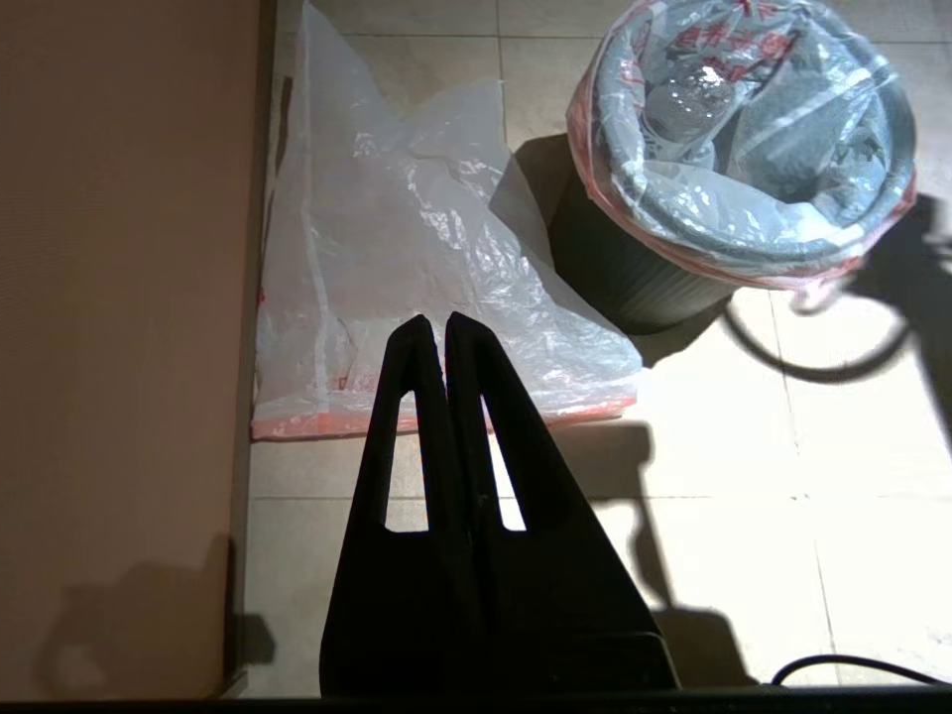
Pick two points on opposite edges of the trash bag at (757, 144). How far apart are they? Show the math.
Actual span ≈ 26.1 cm
Endpoints: (570, 144), (913, 144)
Span in pixels = 913 - 570 = 343 px
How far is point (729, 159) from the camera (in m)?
0.604
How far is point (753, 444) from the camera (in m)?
0.724
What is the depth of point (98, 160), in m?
0.344
